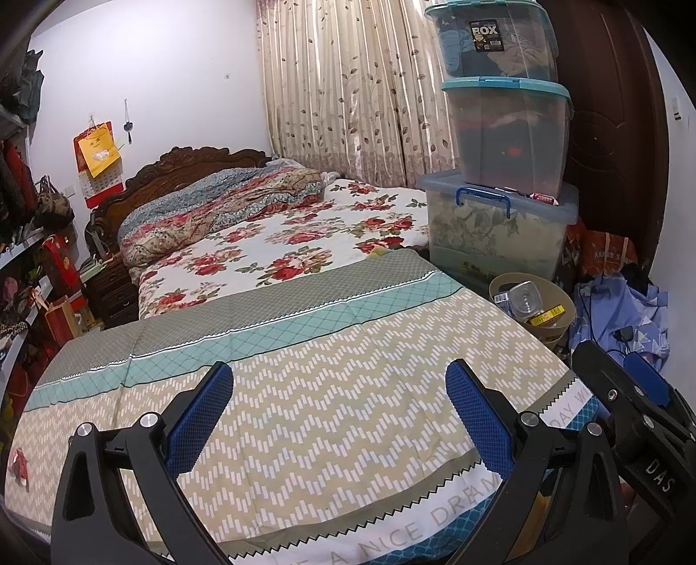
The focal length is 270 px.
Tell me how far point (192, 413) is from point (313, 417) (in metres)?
0.256

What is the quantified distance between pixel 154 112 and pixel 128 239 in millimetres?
1225

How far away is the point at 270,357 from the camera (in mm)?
402

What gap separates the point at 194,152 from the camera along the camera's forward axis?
1.828 metres

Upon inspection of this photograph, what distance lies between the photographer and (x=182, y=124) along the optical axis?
1666 mm

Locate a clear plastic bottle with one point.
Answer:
(525,300)

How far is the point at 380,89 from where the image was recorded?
4.025 feet

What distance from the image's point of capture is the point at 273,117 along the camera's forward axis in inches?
81.41

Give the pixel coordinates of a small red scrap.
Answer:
(18, 463)

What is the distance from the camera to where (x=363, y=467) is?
0.240 meters

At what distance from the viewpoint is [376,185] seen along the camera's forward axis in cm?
168.3

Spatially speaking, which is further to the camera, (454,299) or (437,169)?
(437,169)

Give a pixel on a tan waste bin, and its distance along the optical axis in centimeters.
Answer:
(561, 320), 41.4 centimeters

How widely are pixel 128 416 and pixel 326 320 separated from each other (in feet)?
1.271

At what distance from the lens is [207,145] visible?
6.276 ft

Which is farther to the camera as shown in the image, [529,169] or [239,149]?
[239,149]

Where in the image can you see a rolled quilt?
(218, 209)

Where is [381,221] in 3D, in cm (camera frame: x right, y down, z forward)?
(17.5, -30.9, 113.1)

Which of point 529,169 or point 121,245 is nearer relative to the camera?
point 529,169

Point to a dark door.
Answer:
(609, 144)

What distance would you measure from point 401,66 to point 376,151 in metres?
0.597

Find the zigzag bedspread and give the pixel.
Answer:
[331,391]

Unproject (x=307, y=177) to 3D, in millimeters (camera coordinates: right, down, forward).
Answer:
(-218, -723, 1573)
